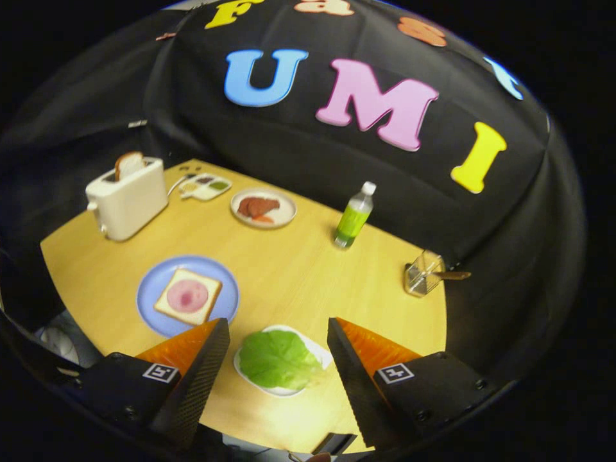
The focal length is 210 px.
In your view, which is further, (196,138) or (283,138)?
(196,138)

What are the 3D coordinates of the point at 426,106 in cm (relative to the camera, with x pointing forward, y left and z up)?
(48.3, -40.2, 46.4)

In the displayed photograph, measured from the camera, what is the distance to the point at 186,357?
0.074 m

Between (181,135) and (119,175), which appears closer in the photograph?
(119,175)

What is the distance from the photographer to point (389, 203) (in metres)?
0.744

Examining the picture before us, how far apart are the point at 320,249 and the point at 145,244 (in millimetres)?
447

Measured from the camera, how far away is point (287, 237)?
546 mm

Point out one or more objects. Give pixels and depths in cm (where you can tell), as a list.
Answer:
- small condiment tray [206,186]: 67.2 cm
- clear holder [423,273]
- cream toaster [127,201]: 35.0 cm
- green bottle [354,217]: 49.8 cm
- small white tray [322,352]: 30.3 cm
- bread slice [197,317]: 28.5 cm

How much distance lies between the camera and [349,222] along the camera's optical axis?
0.513m

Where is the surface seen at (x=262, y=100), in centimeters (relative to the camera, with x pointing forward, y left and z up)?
(63.0, 15.0, 56.4)

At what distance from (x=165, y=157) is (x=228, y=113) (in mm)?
568

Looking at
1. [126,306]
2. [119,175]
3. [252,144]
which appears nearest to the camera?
[126,306]

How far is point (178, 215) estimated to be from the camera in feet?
1.721

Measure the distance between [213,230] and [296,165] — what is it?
17.08 inches

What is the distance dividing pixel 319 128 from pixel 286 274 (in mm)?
565

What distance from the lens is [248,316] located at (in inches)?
13.38

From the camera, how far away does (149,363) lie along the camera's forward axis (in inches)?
2.14

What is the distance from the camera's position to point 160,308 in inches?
10.54
